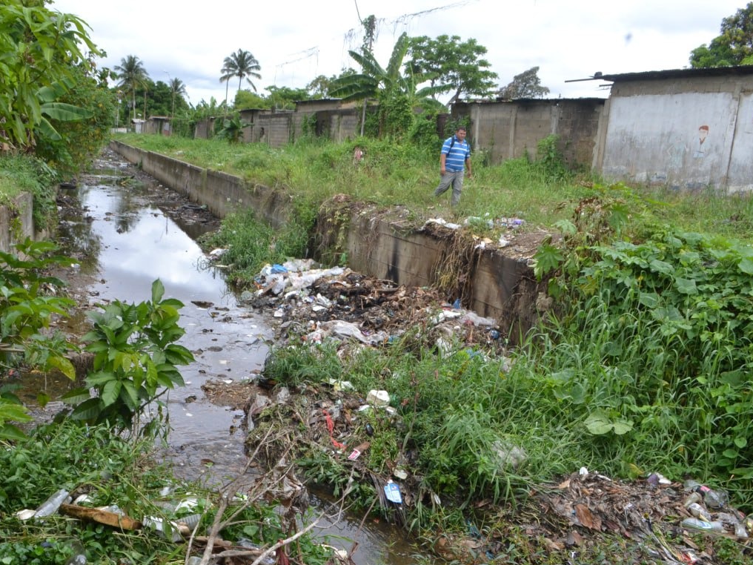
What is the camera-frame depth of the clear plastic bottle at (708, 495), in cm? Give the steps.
Edges: (683, 485), (727, 501)
Actual size across the view ≈ 30.0 cm
Apparent size = √((727 - 683)² + (501 - 485)²) = 47 px
Focal length ≈ 640 px
Distance = focal length × actual size / apparent size = 640 × 30.0 / 47 = 408.5 cm
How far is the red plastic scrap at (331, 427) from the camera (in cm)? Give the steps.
Edges: (322, 409), (341, 450)
Actual size across the view ≈ 34.7 cm
Apparent size = √((341 - 322)² + (450 - 409)²) = 45 px
Distance = focal length × actual size / apparent size = 640 × 34.7 / 45 = 493.5 cm
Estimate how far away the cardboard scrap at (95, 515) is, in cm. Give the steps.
Edges: (60, 506), (141, 527)
Actual size across the view ≈ 36.0 cm
Apparent size = √((141 - 60)² + (527 - 506)²) = 84 px
Distance = focal length × actual size / apparent size = 640 × 36.0 / 84 = 274.3 cm
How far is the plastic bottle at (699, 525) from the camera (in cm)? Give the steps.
Edges: (680, 522), (723, 528)
Actual size across the view ≈ 25.7 cm
Apparent size = √((723 - 680)² + (528 - 522)²) = 43 px
Distance = focal length × actual size / apparent size = 640 × 25.7 / 43 = 382.5 cm
